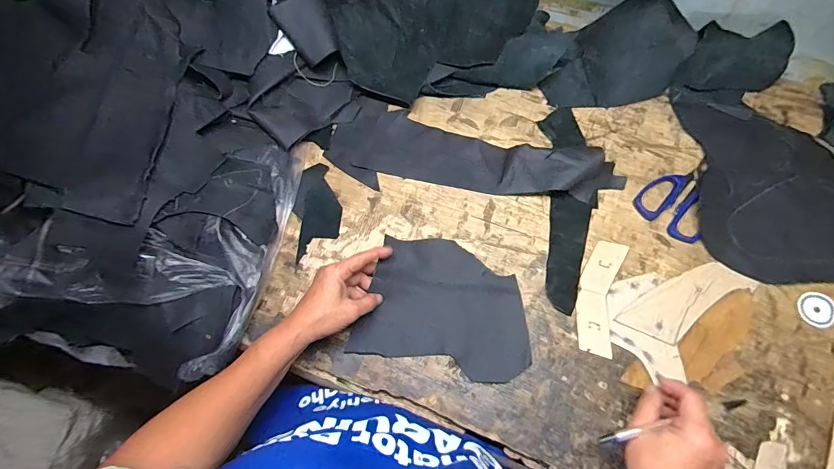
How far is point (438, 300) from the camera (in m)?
0.479
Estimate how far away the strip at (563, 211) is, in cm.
54.3
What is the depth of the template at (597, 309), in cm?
49.6
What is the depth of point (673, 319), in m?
0.485
